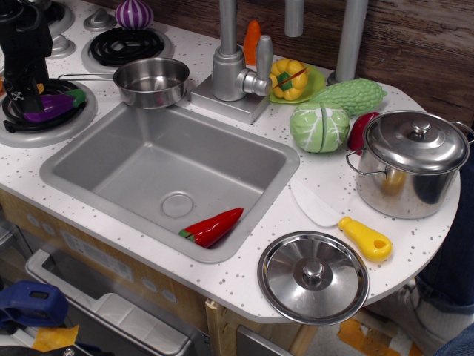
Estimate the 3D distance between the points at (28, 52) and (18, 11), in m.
0.04
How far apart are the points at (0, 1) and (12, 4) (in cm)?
1.0
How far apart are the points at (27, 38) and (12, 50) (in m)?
0.02
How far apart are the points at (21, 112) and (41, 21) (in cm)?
10.5
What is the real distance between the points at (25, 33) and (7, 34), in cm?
1.7
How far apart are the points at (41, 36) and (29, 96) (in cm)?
6.5
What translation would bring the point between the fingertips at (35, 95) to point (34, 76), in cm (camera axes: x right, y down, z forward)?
-0.7, -2.5, 1.2
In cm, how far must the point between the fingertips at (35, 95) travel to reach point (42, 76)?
2.9
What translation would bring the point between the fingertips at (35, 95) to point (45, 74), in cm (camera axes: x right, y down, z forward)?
0.6, -2.7, 1.3
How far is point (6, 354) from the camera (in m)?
0.26
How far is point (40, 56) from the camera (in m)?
0.48
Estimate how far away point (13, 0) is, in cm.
44.4
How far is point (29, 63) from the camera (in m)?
0.47
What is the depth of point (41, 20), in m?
0.46
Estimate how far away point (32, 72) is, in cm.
53.9
